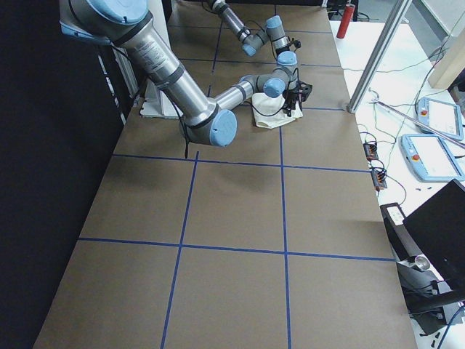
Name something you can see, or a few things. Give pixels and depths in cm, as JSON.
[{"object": "metal reach stick", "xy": [413, 118], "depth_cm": 153.0}, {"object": "black power adapter box", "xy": [404, 246], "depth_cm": 106.7}, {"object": "black laptop computer", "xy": [437, 227], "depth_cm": 87.6}, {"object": "red water bottle", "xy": [346, 19], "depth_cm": 195.0}, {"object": "aluminium frame post", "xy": [399, 12], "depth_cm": 101.9}]
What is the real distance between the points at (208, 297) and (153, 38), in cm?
80.3
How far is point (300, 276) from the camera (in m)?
0.96
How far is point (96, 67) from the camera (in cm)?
114.6
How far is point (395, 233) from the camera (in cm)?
109.1
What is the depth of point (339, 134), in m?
1.34
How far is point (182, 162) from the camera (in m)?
1.24
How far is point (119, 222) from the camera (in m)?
1.07
